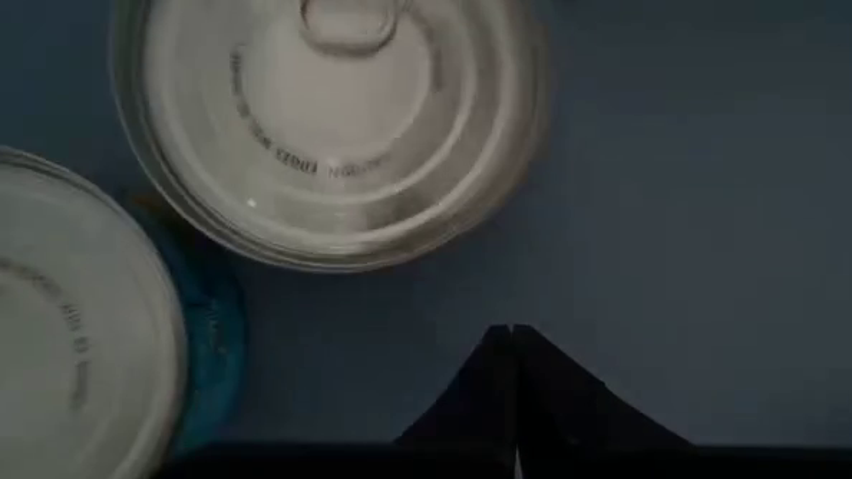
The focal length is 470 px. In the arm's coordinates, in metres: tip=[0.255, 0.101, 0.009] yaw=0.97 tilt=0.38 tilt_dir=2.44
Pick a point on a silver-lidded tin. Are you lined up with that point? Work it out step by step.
Silver-lidded tin: at (330, 122)
Spot straight below the gripper: (496, 328)
Gap right in the picture ≈ -0.039 m
Gap up in the picture ≈ 0.047 m
Picture right, in the arm's axes = (cos(yaw), sin(yaw)) = (cos(0.97), sin(0.97)) = (0.565, 0.825)
Picture up, in the arm's axes = (-sin(yaw), cos(yaw)) = (-0.825, 0.565)
Move = gap right × picture right + gap up × picture up = -0.039 × (0.565, 0.825) + 0.047 × (-0.825, 0.565) = (-0.061, -0.006) m
Target = tip + move = (0.255, 0.101) + (-0.061, -0.006) = (0.194, 0.095) m
Length of the move = √((-0.061)² + (-0.006)²) = 0.061 m
Lined up (within 0.02 m)? 0.061 ≥ 0.02, so no
